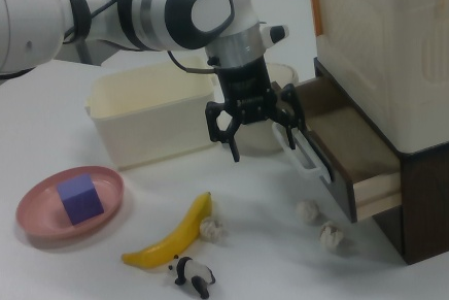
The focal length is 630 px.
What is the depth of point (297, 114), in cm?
96.0
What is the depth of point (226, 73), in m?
0.91
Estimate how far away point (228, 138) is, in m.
0.97
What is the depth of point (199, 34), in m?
0.79
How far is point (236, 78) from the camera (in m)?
0.90
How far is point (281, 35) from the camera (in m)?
0.94
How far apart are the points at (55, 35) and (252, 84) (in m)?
0.34
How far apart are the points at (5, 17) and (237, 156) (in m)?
0.47
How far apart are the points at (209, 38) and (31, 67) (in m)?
0.25
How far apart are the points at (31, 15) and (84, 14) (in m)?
0.19
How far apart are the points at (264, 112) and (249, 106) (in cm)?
2.4
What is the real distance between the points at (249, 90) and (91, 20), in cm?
24.0
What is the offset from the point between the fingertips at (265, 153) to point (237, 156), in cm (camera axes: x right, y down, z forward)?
-4.4, 0.4, -1.1
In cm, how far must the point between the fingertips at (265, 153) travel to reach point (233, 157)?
5.1
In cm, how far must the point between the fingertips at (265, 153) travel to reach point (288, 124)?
7.0
